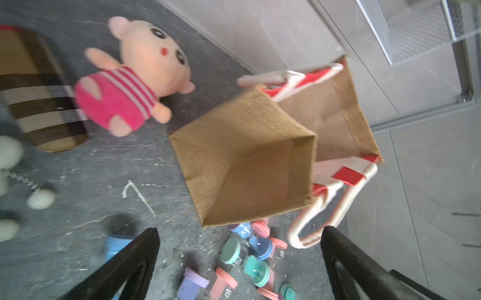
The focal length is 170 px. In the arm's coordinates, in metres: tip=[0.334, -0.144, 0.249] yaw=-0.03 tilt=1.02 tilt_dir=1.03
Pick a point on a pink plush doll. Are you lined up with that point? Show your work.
Pink plush doll: at (117, 95)
Going straight down, the gripper lands at: (148, 222)
Gap right in the picture ≈ -0.079 m
Gap up in the picture ≈ 0.155 m
Picture right, in the arm's axes = (cos(yaw), sin(yaw)) = (cos(-0.03), sin(-0.03)) = (1.000, -0.030)
Picture up, in the arm's axes = (-sin(yaw), cos(yaw)) = (0.030, 1.000)
Move = gap right × picture right + gap up × picture up = -0.079 × (1.000, -0.030) + 0.155 × (0.030, 1.000) = (-0.074, 0.157) m
New position = tip + move = (0.334, -0.144) + (-0.074, 0.157) = (0.260, 0.013) m
Distance to move = √((-0.074)² + 0.157²) = 0.174 m
Lined up (within 0.02 m)? 0.174 ≥ 0.02, so no
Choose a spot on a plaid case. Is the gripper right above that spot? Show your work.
Plaid case: at (52, 116)
Going straight down, the gripper lands at: (148, 222)
Gap right in the picture ≈ -0.137 m
Gap up in the picture ≈ 0.120 m
Picture right, in the arm's axes = (cos(yaw), sin(yaw)) = (cos(-0.03), sin(-0.03)) = (1.000, -0.030)
Picture up, in the arm's axes = (-sin(yaw), cos(yaw)) = (0.030, 1.000)
Move = gap right × picture right + gap up × picture up = -0.137 × (1.000, -0.030) + 0.120 × (0.030, 1.000) = (-0.133, 0.124) m
New position = tip + move = (0.334, -0.144) + (-0.133, 0.124) = (0.201, -0.020) m
Distance to move = √((-0.133)² + 0.124²) = 0.182 m
Lined up (within 0.02 m)? 0.182 ≥ 0.02, so no
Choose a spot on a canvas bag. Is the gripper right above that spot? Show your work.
Canvas bag: at (316, 96)
Going straight down, the gripper lands at: (148, 222)
Gap right in the picture ≈ 0.224 m
Gap up in the picture ≈ 0.214 m
Picture right, in the arm's axes = (cos(yaw), sin(yaw)) = (cos(-0.03), sin(-0.03)) = (1.000, -0.030)
Picture up, in the arm's axes = (-sin(yaw), cos(yaw)) = (0.030, 1.000)
Move = gap right × picture right + gap up × picture up = 0.224 × (1.000, -0.030) + 0.214 × (0.030, 1.000) = (0.230, 0.207) m
New position = tip + move = (0.334, -0.144) + (0.230, 0.207) = (0.564, 0.063) m
Distance to move = √(0.230² + 0.207²) = 0.309 m
Lined up (within 0.02 m)? 0.309 ≥ 0.02, so no
